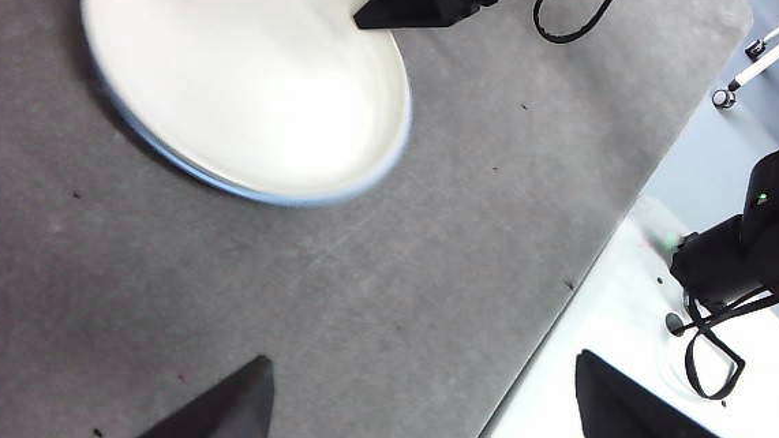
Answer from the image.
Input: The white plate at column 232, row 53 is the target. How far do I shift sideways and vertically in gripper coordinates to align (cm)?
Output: left: 12.7 cm, up: 3.2 cm
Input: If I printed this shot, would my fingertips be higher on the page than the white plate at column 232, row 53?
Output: no
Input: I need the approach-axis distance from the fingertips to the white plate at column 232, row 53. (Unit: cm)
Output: approximately 31.3 cm
